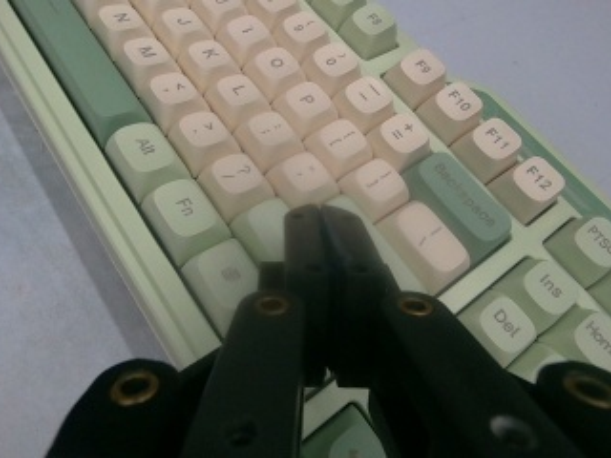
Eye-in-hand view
Farther one, the spot at (539,25) or the keyboard at (264,115)? -> the spot at (539,25)
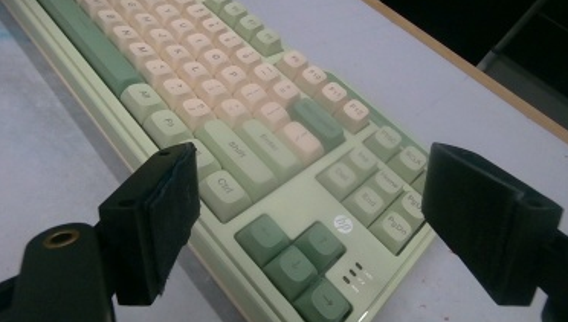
Farther one, the green arrow keys at (293,266) or the spot at (174,246)? -> the green arrow keys at (293,266)
